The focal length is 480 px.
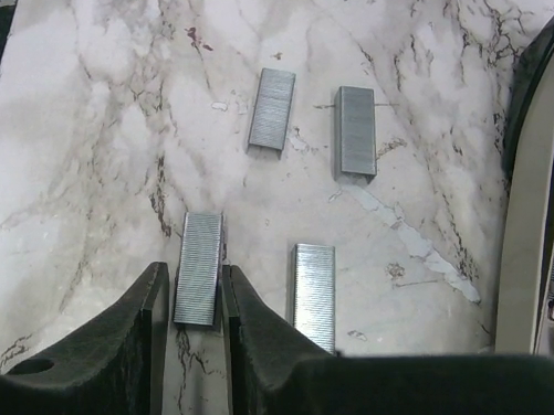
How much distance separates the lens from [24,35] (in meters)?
0.181

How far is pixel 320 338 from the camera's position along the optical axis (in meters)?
0.146

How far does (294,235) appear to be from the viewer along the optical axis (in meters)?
0.163

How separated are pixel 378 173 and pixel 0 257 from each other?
13.2 cm

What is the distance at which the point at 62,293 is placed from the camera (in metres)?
0.144

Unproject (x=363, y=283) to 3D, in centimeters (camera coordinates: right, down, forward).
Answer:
(2.7, 2.5, 16.0)

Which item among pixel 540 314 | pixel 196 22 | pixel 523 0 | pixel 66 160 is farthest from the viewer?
pixel 523 0

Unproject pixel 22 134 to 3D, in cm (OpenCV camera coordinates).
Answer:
(-9.2, -2.7, 16.3)

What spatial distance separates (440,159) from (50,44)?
0.155 m

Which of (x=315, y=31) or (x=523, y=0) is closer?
(x=315, y=31)

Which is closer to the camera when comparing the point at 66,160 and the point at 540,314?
the point at 540,314

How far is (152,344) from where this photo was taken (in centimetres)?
10.1

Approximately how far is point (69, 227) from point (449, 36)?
0.550 ft

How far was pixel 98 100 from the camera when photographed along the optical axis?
0.173 m

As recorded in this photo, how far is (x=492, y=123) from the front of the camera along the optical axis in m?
0.192

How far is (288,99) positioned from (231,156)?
0.029 meters

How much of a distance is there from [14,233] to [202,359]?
2.93 inches

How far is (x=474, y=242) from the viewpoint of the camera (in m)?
0.171

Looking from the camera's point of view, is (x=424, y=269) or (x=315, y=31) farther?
(x=315, y=31)

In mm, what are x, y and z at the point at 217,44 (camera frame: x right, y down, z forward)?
(-24, -65, 190)

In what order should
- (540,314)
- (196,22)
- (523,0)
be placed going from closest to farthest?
(540,314), (196,22), (523,0)

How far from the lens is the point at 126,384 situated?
7.3 cm

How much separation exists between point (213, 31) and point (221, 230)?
8.7cm
